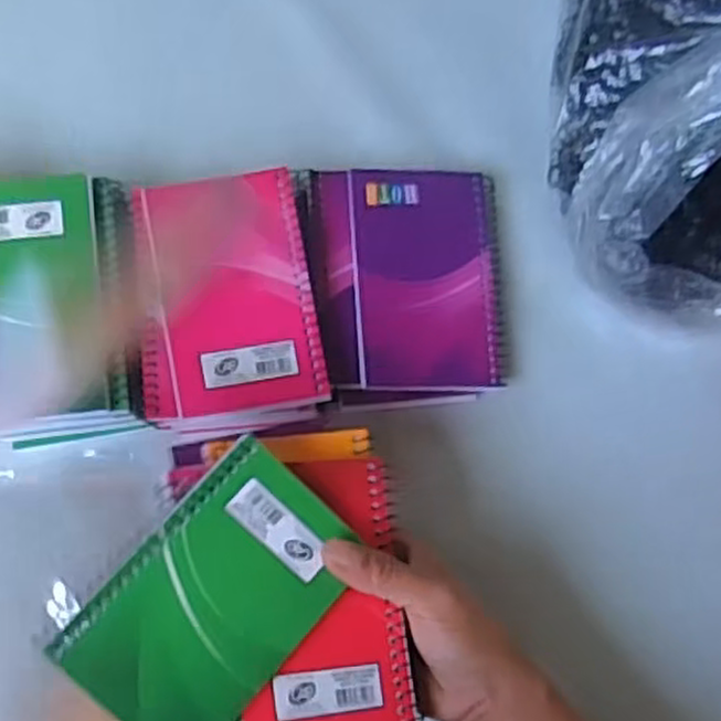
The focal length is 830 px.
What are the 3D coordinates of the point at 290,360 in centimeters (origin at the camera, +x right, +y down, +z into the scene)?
(-3.9, 0.5, 45.4)

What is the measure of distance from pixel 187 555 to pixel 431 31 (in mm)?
378

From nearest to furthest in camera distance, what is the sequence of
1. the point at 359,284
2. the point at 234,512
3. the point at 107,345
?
the point at 234,512, the point at 107,345, the point at 359,284

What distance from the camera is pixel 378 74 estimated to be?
0.570 m

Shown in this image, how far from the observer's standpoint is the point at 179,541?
0.345 meters

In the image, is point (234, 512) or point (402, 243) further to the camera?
point (402, 243)

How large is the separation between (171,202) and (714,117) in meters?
0.273

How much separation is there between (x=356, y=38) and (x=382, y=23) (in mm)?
18

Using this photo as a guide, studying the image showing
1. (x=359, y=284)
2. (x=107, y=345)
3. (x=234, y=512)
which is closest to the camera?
(x=234, y=512)

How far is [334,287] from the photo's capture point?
1.611 feet

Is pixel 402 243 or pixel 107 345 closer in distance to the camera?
pixel 107 345

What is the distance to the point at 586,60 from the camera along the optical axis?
507 millimetres

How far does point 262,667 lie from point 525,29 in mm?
418

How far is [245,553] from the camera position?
1.157ft

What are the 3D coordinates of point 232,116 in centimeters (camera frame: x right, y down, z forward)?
(-8.2, -14.2, 55.4)

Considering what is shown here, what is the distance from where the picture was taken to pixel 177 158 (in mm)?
537

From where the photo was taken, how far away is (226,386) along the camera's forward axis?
44.7 cm

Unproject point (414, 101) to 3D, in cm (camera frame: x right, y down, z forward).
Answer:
(3.0, -15.0, 56.5)

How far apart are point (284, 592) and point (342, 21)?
37.7cm

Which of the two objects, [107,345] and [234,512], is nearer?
[234,512]

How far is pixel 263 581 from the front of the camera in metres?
0.351

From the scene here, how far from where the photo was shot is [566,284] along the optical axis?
20.49 inches

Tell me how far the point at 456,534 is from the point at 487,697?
0.383ft
